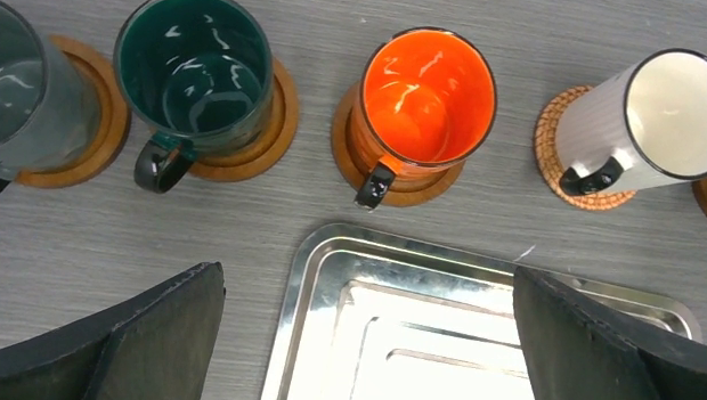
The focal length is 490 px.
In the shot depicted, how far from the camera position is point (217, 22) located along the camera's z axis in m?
0.313

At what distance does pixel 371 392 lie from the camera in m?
0.369

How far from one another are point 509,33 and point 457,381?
0.291m

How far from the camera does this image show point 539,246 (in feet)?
1.309

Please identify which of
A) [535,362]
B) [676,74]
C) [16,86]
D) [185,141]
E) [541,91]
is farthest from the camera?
[541,91]

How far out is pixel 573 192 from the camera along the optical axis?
0.350 metres

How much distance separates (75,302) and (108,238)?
50mm

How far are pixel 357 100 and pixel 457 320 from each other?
0.630 feet

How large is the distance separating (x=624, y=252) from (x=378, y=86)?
0.255 m

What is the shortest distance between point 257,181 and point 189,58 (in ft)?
0.320

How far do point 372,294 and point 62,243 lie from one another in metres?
0.227

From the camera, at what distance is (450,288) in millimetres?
384

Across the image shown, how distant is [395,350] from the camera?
1.230 feet

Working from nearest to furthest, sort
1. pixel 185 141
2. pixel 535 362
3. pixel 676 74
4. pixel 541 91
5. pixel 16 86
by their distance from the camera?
1. pixel 535 362
2. pixel 185 141
3. pixel 676 74
4. pixel 16 86
5. pixel 541 91

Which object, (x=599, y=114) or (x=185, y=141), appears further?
(x=599, y=114)

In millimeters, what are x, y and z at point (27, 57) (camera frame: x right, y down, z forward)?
(-220, -96, 344)

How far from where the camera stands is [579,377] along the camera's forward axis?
9.8cm

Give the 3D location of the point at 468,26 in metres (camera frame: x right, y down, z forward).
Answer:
(0.096, -0.145, 0.413)

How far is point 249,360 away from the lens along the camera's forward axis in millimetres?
363

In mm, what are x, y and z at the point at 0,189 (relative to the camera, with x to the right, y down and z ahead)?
(-230, -6, 329)

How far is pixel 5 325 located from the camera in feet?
1.141

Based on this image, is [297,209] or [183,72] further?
[297,209]

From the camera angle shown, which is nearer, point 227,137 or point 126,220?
point 227,137
